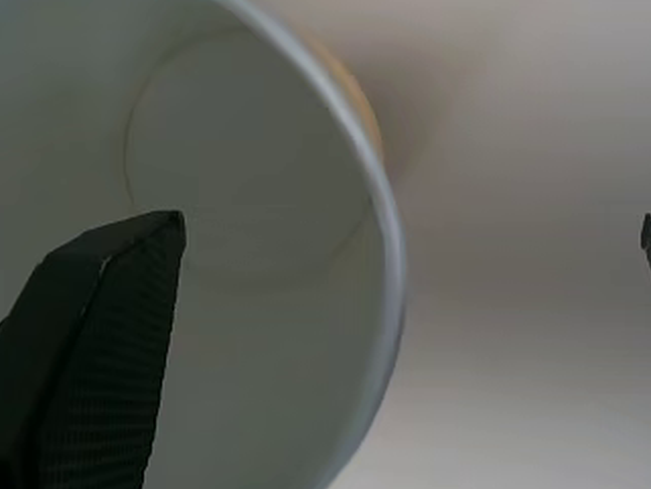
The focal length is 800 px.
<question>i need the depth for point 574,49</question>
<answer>17.1 cm</answer>
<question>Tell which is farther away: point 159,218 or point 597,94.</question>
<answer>Point 597,94</answer>
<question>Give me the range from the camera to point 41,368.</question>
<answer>6.4 cm</answer>
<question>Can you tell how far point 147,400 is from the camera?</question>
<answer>8.7 cm</answer>
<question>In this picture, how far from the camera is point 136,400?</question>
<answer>8.3 cm</answer>
